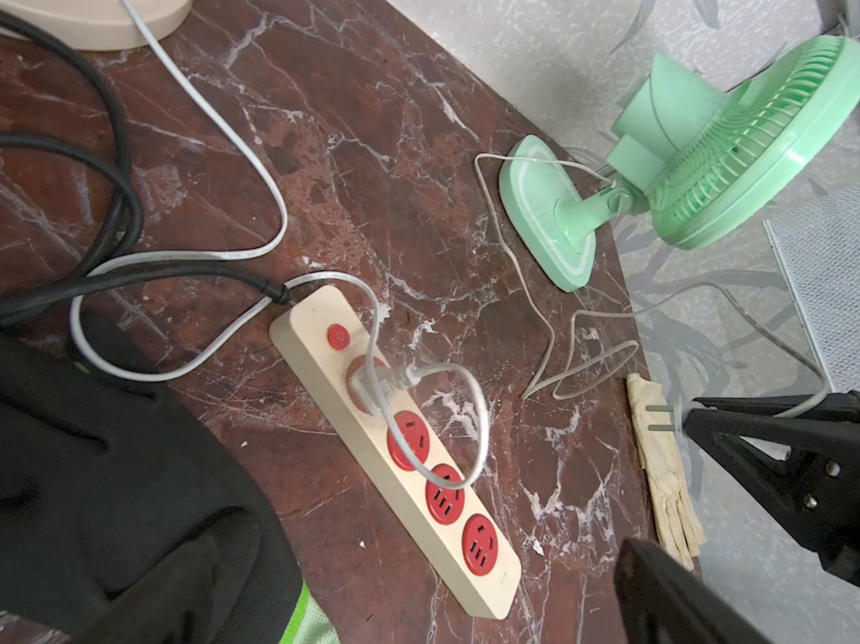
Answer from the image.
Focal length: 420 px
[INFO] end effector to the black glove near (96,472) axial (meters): 0.071
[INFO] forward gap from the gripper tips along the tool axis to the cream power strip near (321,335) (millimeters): 167
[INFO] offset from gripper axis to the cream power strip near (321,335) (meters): 0.058 left, then 0.034 down
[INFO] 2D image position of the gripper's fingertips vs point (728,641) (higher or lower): higher
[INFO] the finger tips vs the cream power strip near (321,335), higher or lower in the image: lower
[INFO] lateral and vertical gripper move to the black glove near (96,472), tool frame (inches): 5.3 left, then 1.7 down
